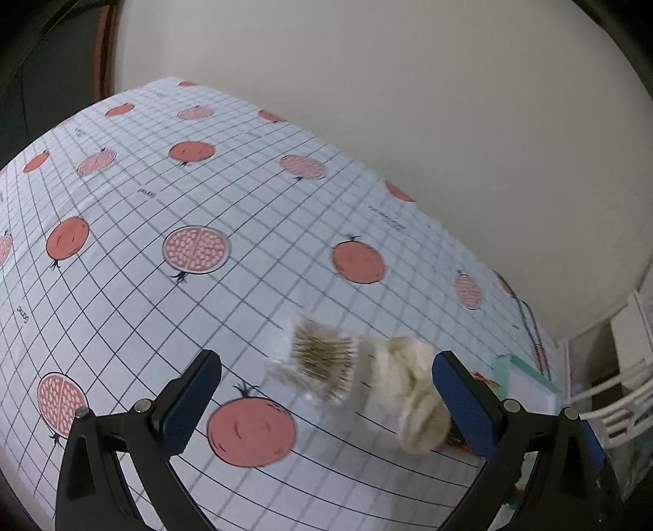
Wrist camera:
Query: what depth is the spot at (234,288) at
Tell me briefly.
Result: 220 mm.
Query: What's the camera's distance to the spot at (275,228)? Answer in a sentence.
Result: I'd estimate 271 mm.
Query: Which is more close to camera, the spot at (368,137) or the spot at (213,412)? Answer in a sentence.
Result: The spot at (213,412) is the nearer one.
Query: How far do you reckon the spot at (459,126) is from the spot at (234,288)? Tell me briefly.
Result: About 427 mm, straight-line.
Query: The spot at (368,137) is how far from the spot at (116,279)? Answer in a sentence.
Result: It's about 432 mm.
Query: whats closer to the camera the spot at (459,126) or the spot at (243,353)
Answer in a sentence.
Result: It looks like the spot at (243,353) is nearer.
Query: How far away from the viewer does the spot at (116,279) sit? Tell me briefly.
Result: Estimated at 176 mm.
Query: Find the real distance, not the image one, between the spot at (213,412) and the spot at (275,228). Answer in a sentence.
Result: That's roughly 196 mm.
